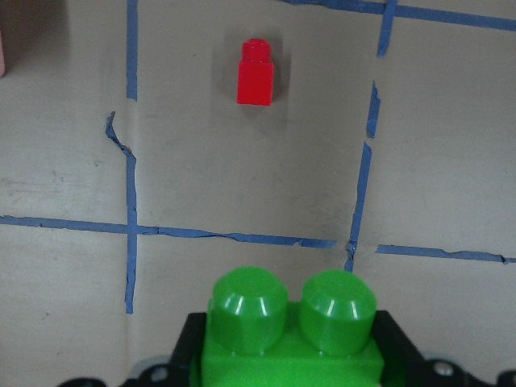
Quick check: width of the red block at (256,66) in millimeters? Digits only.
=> 31
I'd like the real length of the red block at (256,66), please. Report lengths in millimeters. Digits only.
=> 57
